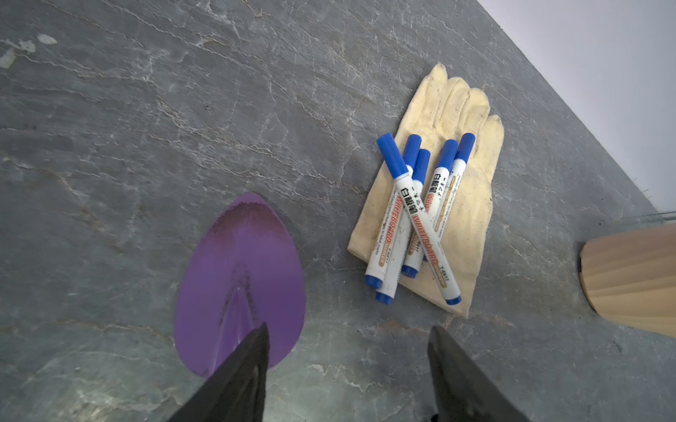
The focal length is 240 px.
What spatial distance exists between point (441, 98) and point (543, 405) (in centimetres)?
32.6

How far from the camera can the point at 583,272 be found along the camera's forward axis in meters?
0.330

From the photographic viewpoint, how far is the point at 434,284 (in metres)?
0.215

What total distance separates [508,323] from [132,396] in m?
0.317

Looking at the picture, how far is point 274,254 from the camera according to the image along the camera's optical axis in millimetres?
148

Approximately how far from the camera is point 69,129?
133 mm

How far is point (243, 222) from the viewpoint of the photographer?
6.04 inches

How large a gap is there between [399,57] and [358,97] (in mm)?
83

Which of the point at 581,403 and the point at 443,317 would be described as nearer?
the point at 443,317

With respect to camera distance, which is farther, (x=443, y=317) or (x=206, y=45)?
(x=443, y=317)

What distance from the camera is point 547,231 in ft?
1.059

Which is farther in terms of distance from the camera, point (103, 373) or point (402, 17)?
point (402, 17)

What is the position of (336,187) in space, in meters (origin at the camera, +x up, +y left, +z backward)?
(0.016, 0.005, -0.198)

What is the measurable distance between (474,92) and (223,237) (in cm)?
31.0

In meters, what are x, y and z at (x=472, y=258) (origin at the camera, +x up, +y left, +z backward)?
(-0.047, -0.128, -0.234)

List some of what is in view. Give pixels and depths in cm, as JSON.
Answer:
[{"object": "desk", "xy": [145, 109], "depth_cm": 15.1}, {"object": "trowel", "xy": [241, 277], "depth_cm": 13.6}, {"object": "glove", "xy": [457, 106], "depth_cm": 26.6}]

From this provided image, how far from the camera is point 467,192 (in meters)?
0.251

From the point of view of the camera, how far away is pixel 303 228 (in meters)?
0.180
